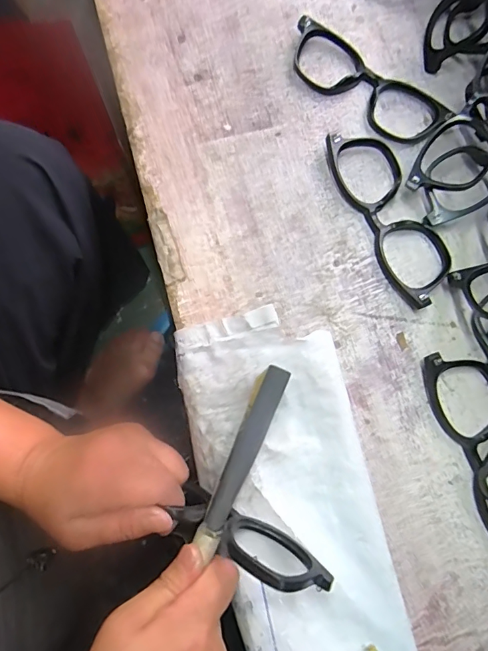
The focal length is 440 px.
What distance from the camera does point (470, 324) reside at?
312 mm

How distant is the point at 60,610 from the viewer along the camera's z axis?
35.9 centimetres

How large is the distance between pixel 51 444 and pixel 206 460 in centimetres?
10.3

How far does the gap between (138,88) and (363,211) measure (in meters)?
0.196

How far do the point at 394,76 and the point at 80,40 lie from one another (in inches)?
19.51

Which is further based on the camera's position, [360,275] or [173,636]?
[360,275]

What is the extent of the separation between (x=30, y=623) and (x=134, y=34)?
0.463 metres

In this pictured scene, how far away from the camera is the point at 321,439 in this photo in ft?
0.921

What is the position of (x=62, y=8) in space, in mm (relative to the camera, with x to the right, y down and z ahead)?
(-236, -413, 574)

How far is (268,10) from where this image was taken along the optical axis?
359mm

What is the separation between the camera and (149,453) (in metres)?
0.273

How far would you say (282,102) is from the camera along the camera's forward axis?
0.341m

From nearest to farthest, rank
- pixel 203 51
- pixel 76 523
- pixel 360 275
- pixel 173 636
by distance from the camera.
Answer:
pixel 173 636 → pixel 76 523 → pixel 360 275 → pixel 203 51

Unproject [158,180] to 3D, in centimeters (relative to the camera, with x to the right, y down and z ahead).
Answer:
(-6.3, -10.6, 32.4)

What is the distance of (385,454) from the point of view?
0.951ft

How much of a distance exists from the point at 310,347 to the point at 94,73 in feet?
2.090

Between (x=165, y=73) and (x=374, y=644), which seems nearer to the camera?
(x=374, y=644)

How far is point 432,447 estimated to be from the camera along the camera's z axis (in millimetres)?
292

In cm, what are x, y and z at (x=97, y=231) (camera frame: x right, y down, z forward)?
(-13.3, -8.5, 39.9)

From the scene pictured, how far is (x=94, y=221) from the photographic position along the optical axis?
392mm

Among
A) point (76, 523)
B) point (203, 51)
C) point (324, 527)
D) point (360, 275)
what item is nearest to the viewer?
point (76, 523)

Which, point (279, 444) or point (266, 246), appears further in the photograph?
point (266, 246)

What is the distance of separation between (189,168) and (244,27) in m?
0.132
